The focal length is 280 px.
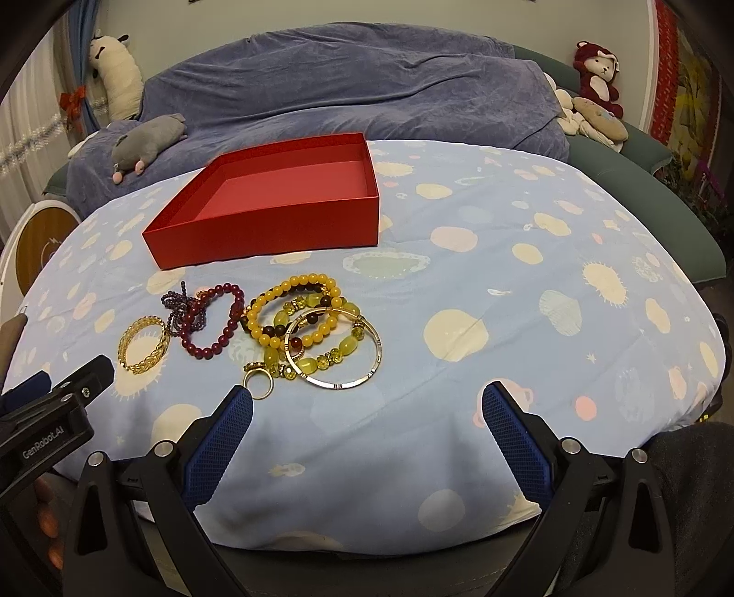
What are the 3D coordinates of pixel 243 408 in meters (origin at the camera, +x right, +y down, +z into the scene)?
(-0.051, 0.041, 0.103)

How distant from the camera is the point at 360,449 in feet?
0.46

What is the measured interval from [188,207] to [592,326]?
1.511ft

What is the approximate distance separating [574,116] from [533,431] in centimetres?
194.3

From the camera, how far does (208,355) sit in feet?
0.59

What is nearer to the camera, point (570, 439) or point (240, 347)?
point (570, 439)

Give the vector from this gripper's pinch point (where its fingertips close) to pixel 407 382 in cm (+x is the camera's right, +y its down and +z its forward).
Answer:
(2.2, 0.8, 3.8)

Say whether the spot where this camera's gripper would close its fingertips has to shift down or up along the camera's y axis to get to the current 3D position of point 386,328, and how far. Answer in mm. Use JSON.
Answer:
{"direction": "up", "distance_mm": 23}

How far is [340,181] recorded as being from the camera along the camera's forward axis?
1.160 feet

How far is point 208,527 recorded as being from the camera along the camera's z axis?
10.3cm

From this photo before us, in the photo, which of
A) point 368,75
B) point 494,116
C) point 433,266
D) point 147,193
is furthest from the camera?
point 368,75

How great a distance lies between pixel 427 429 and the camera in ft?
0.48

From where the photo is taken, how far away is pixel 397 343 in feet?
0.61

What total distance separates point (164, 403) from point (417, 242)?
0.25 meters

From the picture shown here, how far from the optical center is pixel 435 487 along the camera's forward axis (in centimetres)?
12.4

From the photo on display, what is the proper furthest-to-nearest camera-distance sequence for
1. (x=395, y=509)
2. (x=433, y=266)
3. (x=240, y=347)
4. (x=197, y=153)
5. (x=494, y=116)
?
(x=494, y=116) > (x=197, y=153) > (x=433, y=266) > (x=240, y=347) > (x=395, y=509)

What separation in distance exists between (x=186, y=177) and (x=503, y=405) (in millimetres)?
640

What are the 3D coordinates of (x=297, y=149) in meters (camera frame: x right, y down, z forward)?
(-0.110, -0.244, 0.379)

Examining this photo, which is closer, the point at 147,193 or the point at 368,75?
the point at 147,193

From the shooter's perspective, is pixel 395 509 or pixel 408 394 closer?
pixel 395 509

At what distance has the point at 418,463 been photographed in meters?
0.13

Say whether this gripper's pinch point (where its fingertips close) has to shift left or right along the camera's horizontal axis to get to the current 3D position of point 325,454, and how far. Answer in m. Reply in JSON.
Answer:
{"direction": "left", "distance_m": 0.024}

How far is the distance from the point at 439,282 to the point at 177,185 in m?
0.53

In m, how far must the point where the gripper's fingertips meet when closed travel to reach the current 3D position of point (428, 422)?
0.05

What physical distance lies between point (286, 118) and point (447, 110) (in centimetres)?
61.8

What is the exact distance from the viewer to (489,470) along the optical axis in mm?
127

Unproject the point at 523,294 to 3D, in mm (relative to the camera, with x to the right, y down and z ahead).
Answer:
(129, -12, 212)
